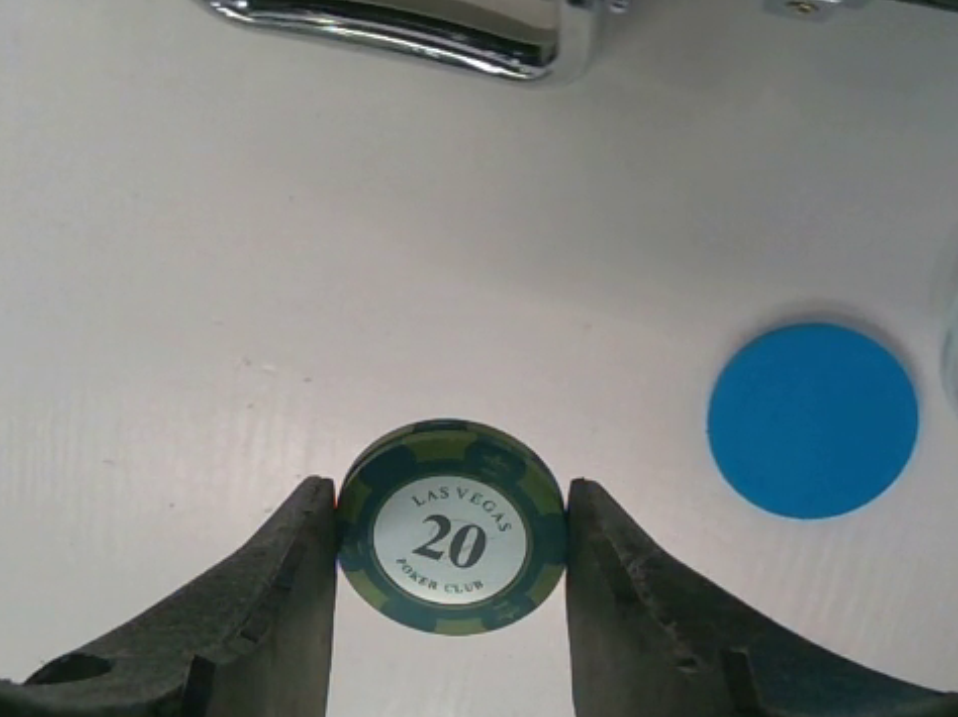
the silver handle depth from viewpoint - 8.3 inches.
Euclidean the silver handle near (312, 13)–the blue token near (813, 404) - 6.1 inches.
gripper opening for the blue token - 2.0 inches.
